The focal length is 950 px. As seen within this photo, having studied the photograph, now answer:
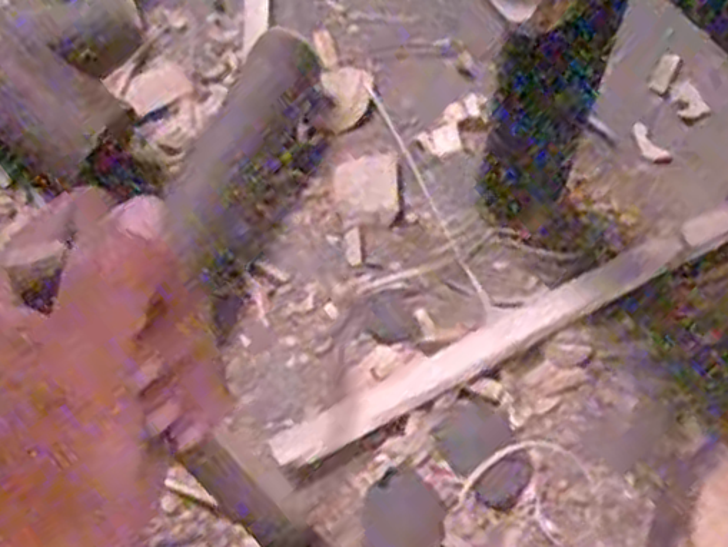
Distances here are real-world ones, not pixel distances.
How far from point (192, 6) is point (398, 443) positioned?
1.351 feet

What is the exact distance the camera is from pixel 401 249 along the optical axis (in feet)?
2.33

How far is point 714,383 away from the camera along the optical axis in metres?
0.66

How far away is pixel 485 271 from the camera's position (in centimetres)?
69.4

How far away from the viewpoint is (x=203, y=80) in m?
0.79

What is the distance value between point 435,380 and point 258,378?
0.12m

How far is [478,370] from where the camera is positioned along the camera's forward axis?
25.91 inches

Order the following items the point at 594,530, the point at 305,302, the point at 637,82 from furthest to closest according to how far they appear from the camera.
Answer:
1. the point at 637,82
2. the point at 305,302
3. the point at 594,530

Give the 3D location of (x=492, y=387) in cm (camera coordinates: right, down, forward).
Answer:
(8.8, 7.7, 65.3)

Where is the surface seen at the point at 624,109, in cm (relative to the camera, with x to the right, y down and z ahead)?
(20.5, -12.9, 76.0)

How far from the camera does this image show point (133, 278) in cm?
69.8

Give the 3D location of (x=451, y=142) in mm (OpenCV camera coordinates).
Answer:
(69, -103, 754)

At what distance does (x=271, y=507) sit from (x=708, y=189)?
1.304 feet

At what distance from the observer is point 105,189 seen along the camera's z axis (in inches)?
30.21

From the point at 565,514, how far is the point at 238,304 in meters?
0.27

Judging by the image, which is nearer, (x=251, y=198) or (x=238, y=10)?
(x=251, y=198)

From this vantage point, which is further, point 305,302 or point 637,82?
point 637,82

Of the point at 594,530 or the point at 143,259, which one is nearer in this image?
the point at 594,530

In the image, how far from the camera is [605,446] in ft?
2.10

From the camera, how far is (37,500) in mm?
628

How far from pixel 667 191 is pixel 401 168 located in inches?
7.85

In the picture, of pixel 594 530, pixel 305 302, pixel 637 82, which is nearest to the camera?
pixel 594 530

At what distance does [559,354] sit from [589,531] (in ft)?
0.39
